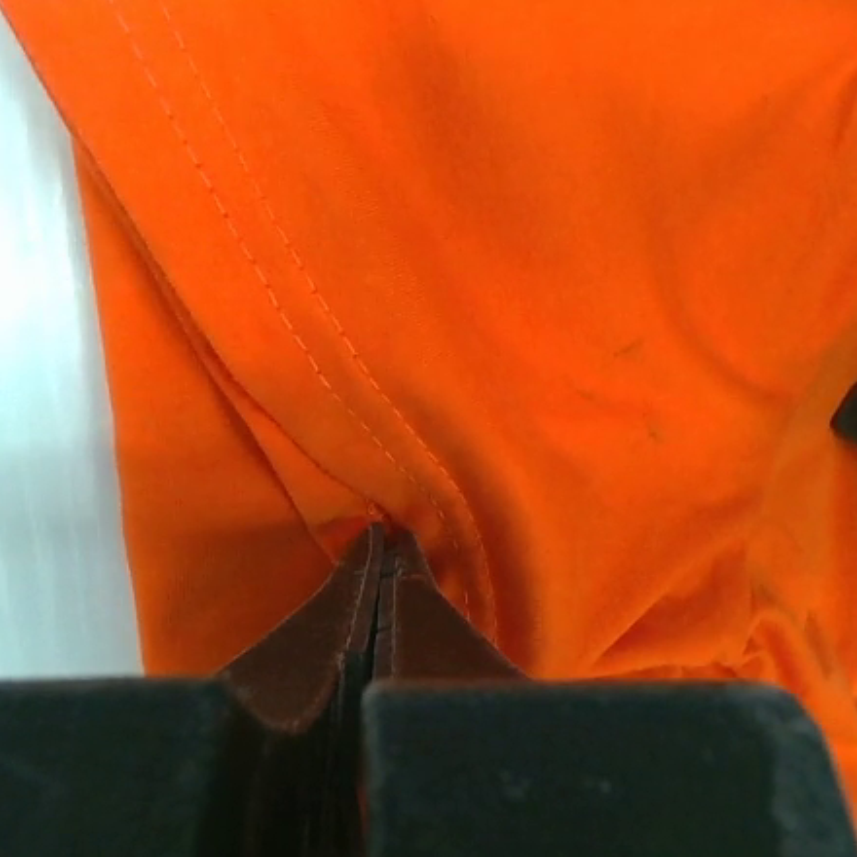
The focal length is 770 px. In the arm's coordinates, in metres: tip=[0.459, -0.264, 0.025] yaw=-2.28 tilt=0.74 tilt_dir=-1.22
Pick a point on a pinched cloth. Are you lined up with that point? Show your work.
Pinched cloth: at (439, 328)
Where the gripper would land if lowered vertically: (389, 549)
Offset right in the image ≈ 0.008 m
Offset up in the image ≈ 0.043 m
Image right, in the arm's axes = (cos(yaw), sin(yaw)) = (cos(-2.28), sin(-2.28)) = (-0.651, -0.759)
Image up, in the arm's axes = (-sin(yaw), cos(yaw)) = (0.759, -0.651)
Move = offset right × image right + offset up × image up = 0.008 × (-0.651, -0.759) + 0.043 × (0.759, -0.651) = (0.027, -0.034) m
Goal = tip + move = (0.459, -0.264) + (0.027, -0.034) = (0.486, -0.298) m
Length of the move = √(0.027² + (-0.034)²) = 0.043 m
Lined up (within 0.02 m)? 0.043 ≥ 0.02, so no
